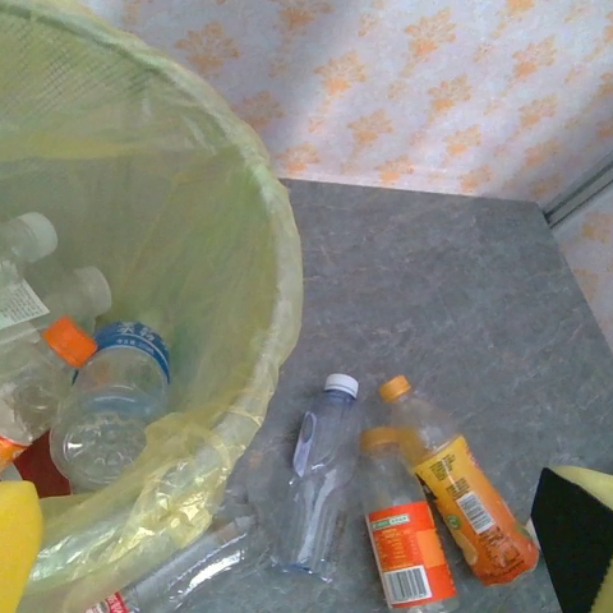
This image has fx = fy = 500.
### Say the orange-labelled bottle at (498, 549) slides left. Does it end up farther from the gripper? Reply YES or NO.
NO

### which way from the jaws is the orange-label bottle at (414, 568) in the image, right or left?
right

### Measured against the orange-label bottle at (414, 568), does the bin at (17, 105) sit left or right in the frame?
left

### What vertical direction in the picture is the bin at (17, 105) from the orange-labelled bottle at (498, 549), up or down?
up

